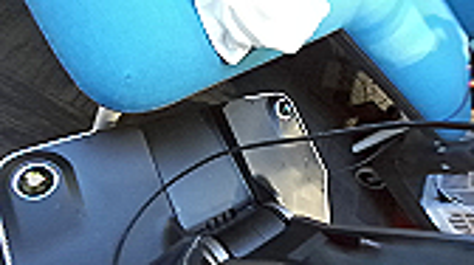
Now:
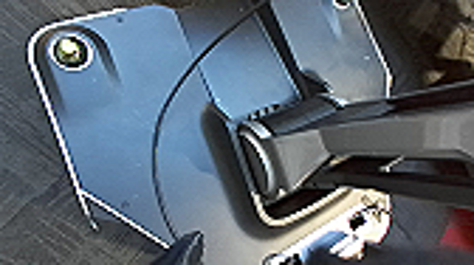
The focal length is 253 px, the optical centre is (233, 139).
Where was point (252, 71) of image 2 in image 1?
[210, 178]
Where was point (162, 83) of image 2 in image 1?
[125, 202]
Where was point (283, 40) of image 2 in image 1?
[236, 148]
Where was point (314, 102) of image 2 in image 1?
[264, 215]
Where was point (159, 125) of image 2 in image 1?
[121, 246]
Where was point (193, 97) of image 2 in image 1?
[155, 213]
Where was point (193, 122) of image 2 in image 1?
[154, 239]
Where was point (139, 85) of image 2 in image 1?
[103, 207]
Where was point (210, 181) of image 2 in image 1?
out of view
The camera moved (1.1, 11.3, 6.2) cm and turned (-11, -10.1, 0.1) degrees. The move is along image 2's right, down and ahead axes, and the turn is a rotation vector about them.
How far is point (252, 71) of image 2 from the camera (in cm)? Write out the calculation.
Same point in image 1: (210, 178)
Lens distortion: small
Without the rotation = (210, 178) rotated by (11, 10.1, -0.1) degrees = (255, 129)
Parallax in y = 129 - 71 = 58 px
Pixels from centre = 129 - 139 = -10 px
Depth = (focal length * move down - pixels from centre * move ahead) / parallax = (253 * 11.3 - (-10) * 6.2) / 58 = (2858.9 - (-62)) / 58 = 2920.9 / 58 = 50.4 cm
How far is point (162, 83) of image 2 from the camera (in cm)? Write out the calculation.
Same point in image 1: (125, 202)
Lens distortion: small
Without the rotation = (125, 202) rotated by (11, 10.1, -0.1) degrees = (177, 150)
Parallax in y = 150 - 83 = 67 px
Pixels from centre = 150 - 139 = 11 px
Depth = (focal length * move down - pixels from centre * move ahead) / parallax = (253 * 11.3 - 11 * 6.2) / 67 = (2858.9 - 68.2) / 67 = 2790.7 / 67 = 41.7 cm
